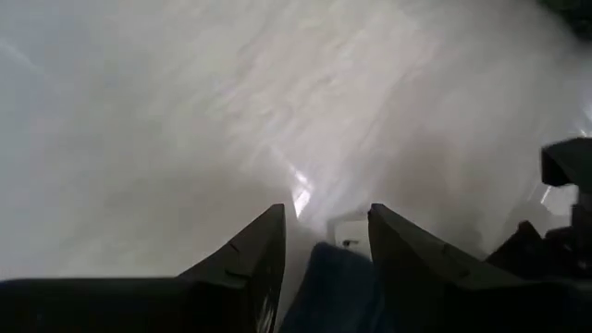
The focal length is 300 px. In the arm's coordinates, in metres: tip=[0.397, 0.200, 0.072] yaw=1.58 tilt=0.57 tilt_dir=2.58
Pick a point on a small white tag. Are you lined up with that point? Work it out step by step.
Small white tag: at (351, 232)
Going straight down, the gripper lands at: (277, 212)
Error right in the image ≈ 0.048 m
Error up in the image ≈ -0.012 m
Image right, in the arm's axes = (cos(yaw), sin(yaw)) = (cos(1.58), sin(1.58)) = (-0.009, 1.000)
Image up, in the arm's axes = (-sin(yaw), cos(yaw)) = (-1.000, -0.009)
Move = error right · image right + error up · image up = 0.048 · (-0.009, 1.000) + (-0.012) · (-1.000, -0.009) = (0.012, 0.048) m
Target = tip + move = (0.397, 0.200) + (0.012, 0.048) = (0.409, 0.248) m
Length of the move = √(0.012² + 0.048²) = 0.049 m
Lined up (within 0.02 m)? 0.049 ≥ 0.02, so no
